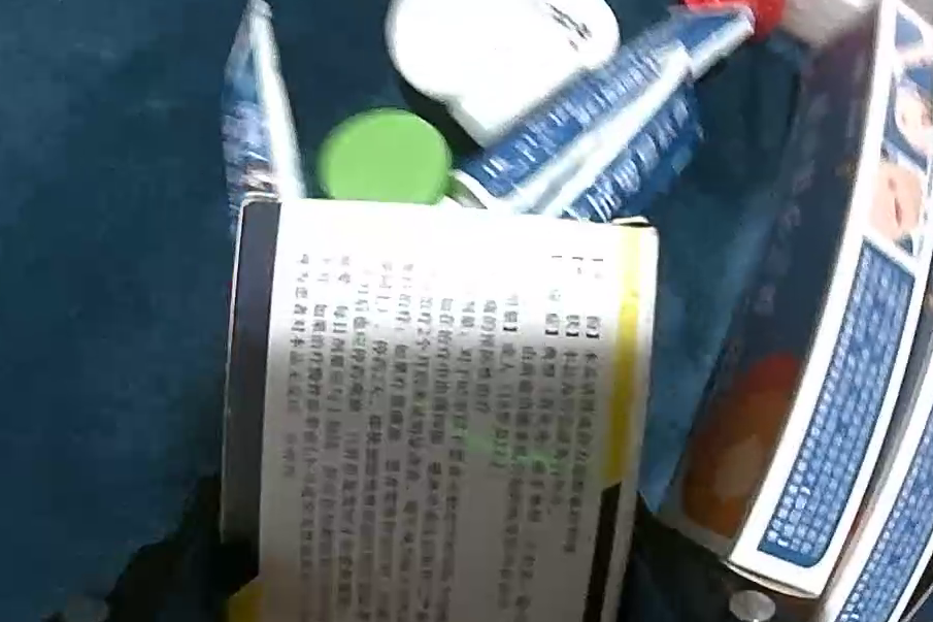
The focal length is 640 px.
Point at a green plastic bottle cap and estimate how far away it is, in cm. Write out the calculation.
Position in the image: (387, 156)
Edge pixels: (319, 152), (451, 158)
Size in the image = √((451 − 319)² + (158 − 152)²) = 132 px
True size ≈ 3.0 cm
Distance from the camera = focal length × true size ÷ size in the image = 640 × 3.0 ÷ 132 = 14.5 cm
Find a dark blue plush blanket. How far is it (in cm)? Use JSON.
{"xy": [8, 291], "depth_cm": 15.4}
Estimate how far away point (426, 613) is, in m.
0.090
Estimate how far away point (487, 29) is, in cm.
13.2
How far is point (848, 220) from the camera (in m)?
0.098
